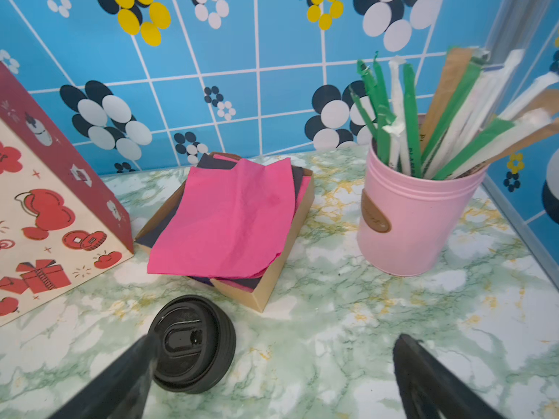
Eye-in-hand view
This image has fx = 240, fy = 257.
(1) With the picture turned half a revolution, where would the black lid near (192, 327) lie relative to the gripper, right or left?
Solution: Right.
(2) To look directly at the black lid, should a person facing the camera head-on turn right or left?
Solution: Right.
